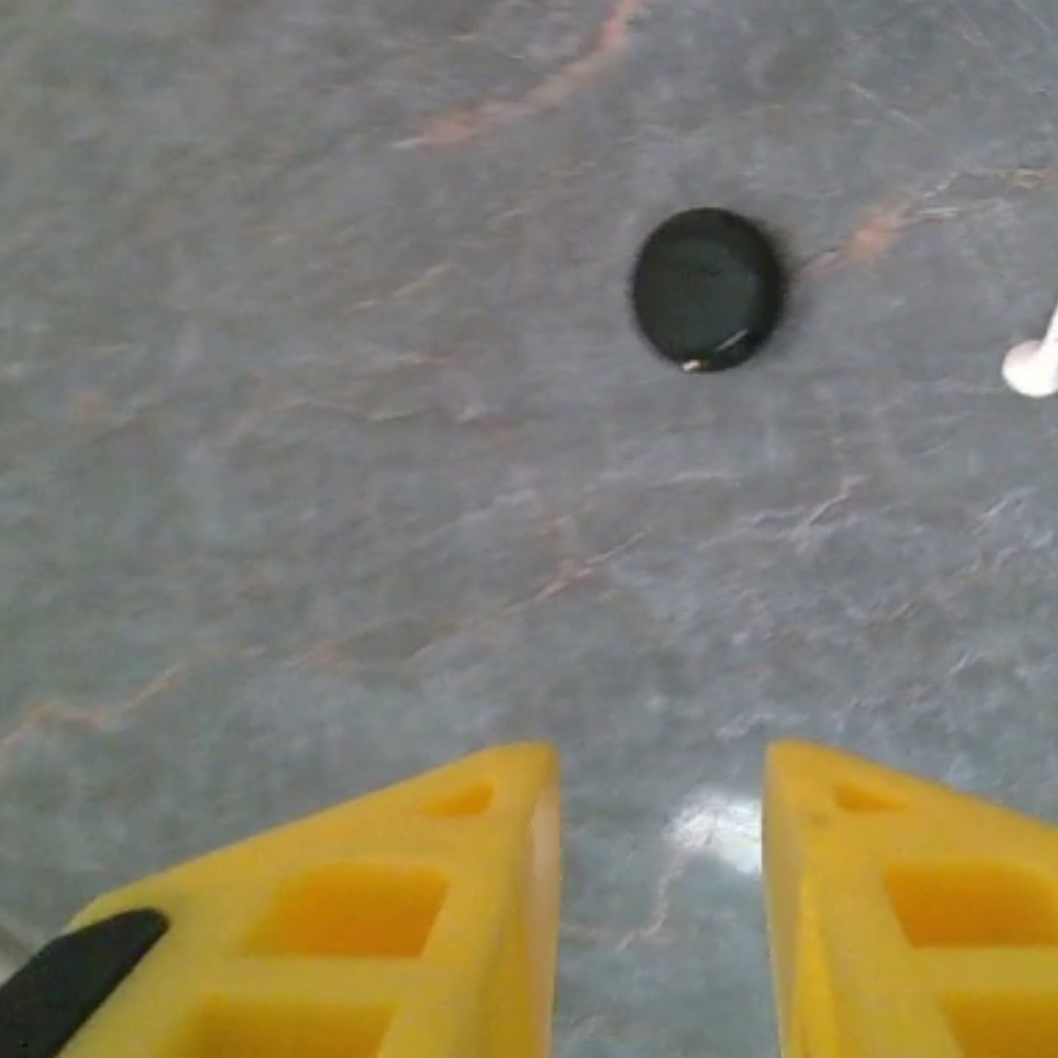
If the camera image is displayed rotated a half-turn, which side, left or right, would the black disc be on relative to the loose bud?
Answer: right
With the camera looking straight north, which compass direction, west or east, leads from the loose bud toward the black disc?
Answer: west
